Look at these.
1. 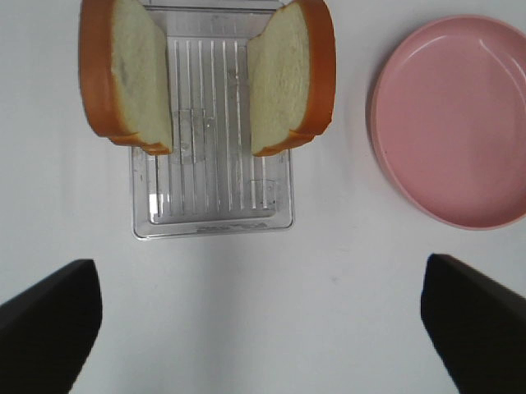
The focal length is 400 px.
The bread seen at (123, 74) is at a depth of 252 millimeters.
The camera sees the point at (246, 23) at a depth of 361 millimeters.
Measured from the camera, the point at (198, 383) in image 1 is 372 millimeters away.
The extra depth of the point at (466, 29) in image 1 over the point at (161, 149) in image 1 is 64 millimeters.
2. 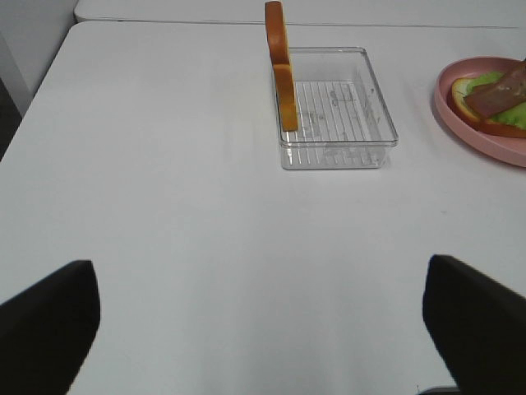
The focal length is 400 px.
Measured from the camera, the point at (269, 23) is 464 millimeters away.
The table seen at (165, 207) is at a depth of 441 millimeters.
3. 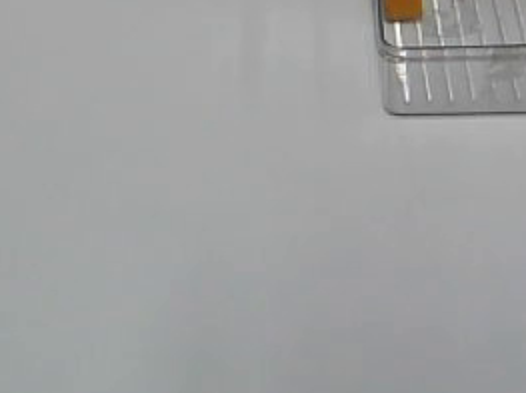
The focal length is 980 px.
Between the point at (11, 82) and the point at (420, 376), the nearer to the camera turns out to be the point at (420, 376).
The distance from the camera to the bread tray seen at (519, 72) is 448 millimeters.
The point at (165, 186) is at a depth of 455 millimeters.
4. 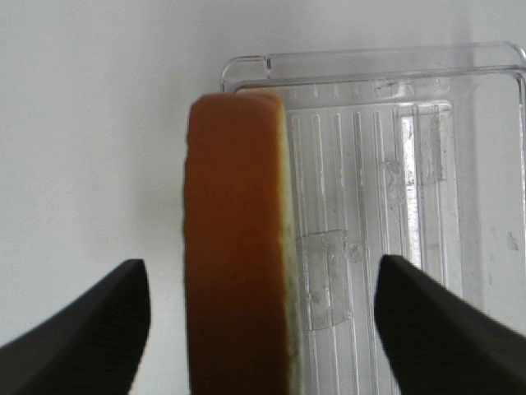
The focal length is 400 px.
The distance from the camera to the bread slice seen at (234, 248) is 77 millimeters.
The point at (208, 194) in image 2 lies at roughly 454 millimeters from the camera.
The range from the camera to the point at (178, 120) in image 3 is 479 millimeters.
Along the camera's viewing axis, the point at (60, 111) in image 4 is 198 millimeters out.
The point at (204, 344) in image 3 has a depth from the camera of 404 millimeters.
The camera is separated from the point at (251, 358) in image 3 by 400 millimeters.
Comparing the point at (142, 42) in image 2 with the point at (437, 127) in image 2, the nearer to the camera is the point at (437, 127) in image 2.
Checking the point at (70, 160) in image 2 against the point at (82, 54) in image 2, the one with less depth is the point at (70, 160) in image 2.
